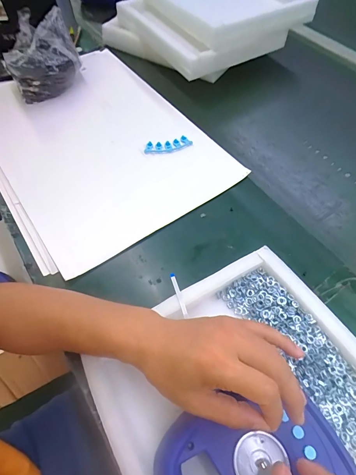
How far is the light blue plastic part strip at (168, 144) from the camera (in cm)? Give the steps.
Opposite edges: (143, 150), (192, 141)
Real size ≈ 10.1 cm
Apparent size = sqrt((192 - 143)^2 + (150 - 141)^2) = 50 px
Focal length ≈ 300 px
Distance = focal length * real size / apparent size = 300 * 10.1 / 50 = 60.6 cm
